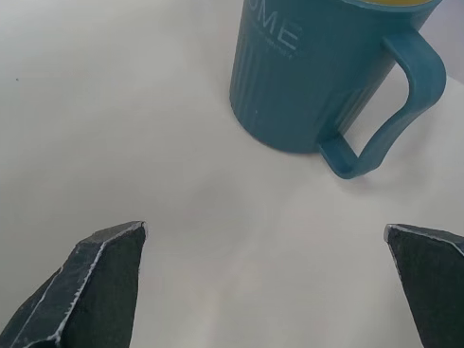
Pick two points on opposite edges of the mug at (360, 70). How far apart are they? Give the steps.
Actual size ≈ 9.3 cm
Endpoints: (234, 63), (445, 75)
Size in pixels = √((445 - 234)² + (75 - 63)²) = 211 px
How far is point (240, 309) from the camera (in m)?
0.162
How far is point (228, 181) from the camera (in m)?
0.192
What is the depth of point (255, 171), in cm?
19.7
